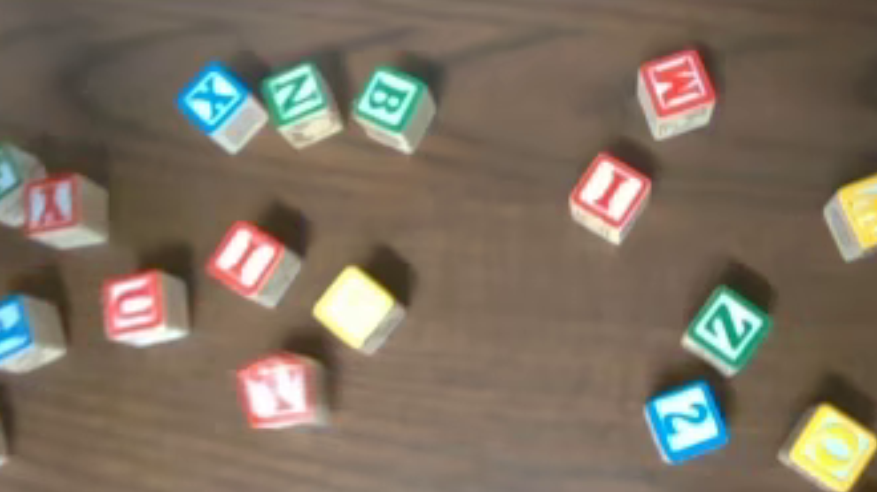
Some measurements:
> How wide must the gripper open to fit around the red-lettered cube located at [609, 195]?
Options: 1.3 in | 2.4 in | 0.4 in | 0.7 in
1.3 in
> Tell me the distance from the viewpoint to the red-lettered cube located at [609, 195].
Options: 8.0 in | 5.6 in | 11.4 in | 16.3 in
16.3 in
